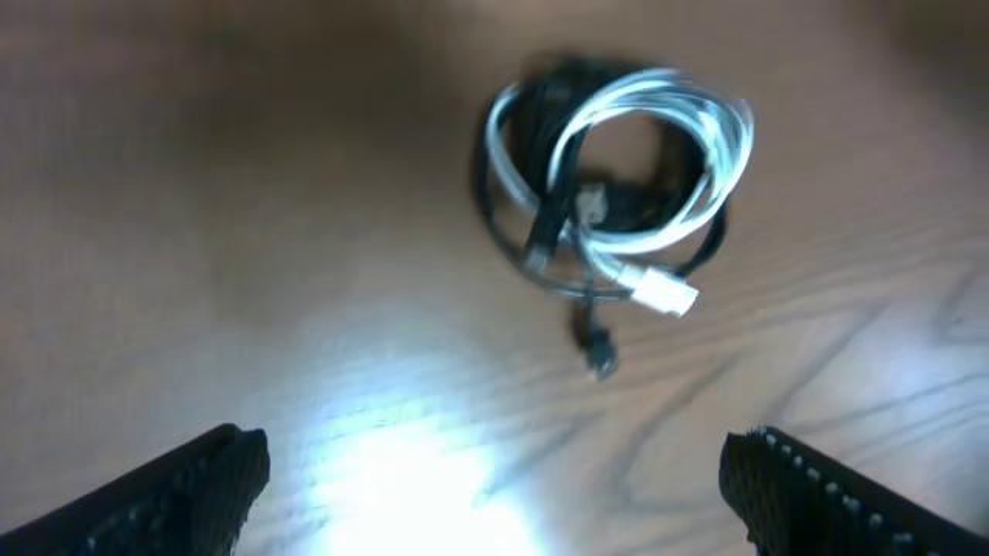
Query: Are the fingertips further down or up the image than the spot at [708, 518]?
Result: The fingertips are further up in the image.
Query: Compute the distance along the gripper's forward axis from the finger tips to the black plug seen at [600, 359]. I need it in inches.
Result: Still 4.4 inches.
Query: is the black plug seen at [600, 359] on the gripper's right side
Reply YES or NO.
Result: YES.
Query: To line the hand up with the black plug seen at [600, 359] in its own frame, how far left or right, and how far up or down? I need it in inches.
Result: The gripper should go 1.8 inches to the right and 2.2 inches down.
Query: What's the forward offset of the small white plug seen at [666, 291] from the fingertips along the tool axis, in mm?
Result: Approximately 102 millimeters.
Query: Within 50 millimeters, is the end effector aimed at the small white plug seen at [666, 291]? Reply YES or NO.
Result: NO.
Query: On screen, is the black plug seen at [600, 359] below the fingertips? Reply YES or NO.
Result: NO.
